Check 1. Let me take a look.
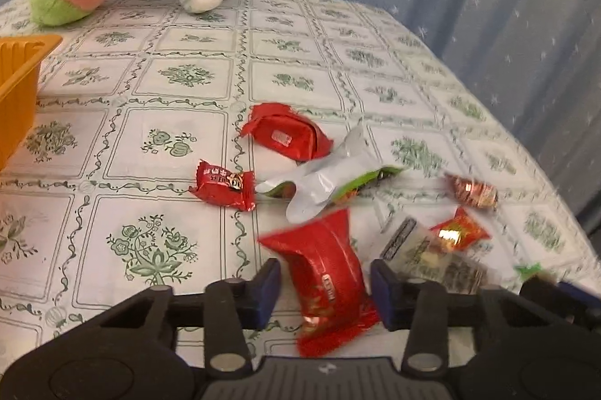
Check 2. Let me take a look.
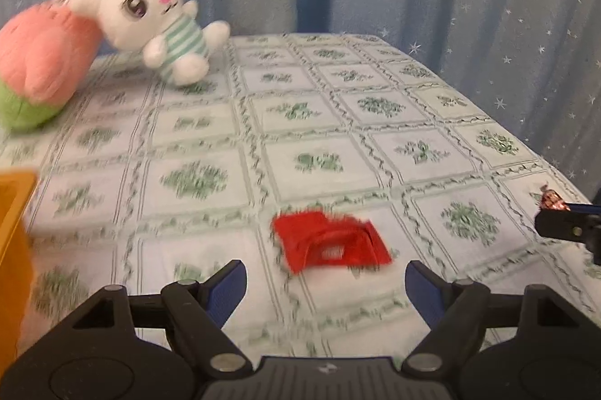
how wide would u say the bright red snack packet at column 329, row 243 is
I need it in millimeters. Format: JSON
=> {"answer_mm": 32}
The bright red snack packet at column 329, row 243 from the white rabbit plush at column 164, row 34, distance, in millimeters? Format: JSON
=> {"answer_mm": 291}
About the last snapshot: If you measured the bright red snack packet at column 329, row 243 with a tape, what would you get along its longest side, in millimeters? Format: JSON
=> {"answer_mm": 65}
